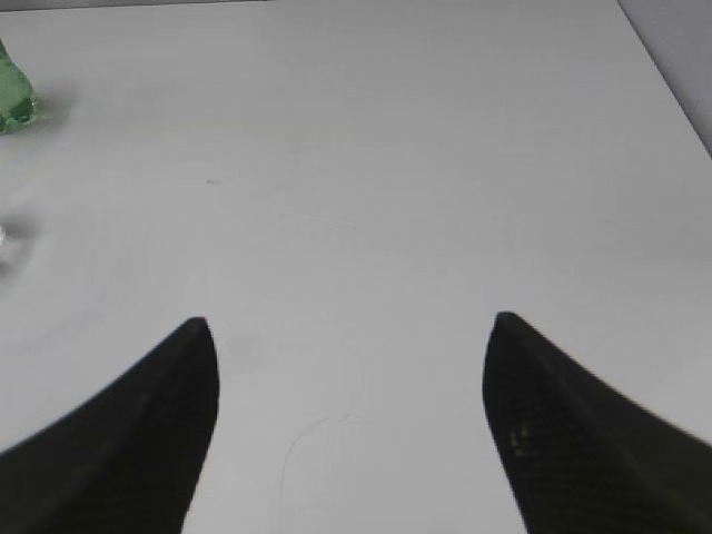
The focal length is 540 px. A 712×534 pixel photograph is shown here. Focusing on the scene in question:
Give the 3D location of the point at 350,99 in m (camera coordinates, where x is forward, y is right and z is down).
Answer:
(0.446, -0.006, -0.120)

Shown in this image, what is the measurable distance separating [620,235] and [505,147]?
10.4 cm

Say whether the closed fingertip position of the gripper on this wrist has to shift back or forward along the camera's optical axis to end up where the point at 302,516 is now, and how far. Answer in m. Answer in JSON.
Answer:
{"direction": "forward", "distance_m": 0.113}

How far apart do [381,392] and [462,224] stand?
0.13m

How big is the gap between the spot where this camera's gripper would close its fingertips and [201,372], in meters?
0.03

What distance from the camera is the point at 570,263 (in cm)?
32.2

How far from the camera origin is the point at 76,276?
0.33 m

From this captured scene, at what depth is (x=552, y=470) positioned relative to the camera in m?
0.09

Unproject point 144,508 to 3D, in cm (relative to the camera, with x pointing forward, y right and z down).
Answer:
(8.1, -3.1, 3.9)

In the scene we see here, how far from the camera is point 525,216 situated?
1.143 feet

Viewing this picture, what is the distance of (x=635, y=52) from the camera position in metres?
0.47

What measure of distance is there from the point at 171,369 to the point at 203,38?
489 mm

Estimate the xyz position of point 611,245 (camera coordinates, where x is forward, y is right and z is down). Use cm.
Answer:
(33.1, 15.2, -0.1)

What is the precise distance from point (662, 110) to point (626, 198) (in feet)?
0.37

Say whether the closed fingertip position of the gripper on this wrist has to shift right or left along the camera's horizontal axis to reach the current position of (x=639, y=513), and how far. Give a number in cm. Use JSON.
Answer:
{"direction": "right", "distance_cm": 3.4}

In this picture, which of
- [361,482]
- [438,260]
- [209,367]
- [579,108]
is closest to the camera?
[209,367]

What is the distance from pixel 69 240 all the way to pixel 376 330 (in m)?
0.20

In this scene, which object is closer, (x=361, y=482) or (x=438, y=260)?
(x=361, y=482)

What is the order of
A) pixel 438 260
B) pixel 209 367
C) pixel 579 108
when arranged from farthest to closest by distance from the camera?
pixel 579 108, pixel 438 260, pixel 209 367

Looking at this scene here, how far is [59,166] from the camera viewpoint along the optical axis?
0.40m

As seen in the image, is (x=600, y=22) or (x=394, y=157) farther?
(x=600, y=22)

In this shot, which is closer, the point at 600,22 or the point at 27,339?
the point at 27,339

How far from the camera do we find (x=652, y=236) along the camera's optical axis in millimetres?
334

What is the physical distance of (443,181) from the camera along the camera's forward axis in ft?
1.23

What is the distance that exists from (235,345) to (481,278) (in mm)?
143

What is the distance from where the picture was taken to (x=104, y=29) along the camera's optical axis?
0.54 m

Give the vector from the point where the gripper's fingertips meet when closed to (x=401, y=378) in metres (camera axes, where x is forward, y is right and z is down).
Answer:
(0.154, 0.023, 0.041)
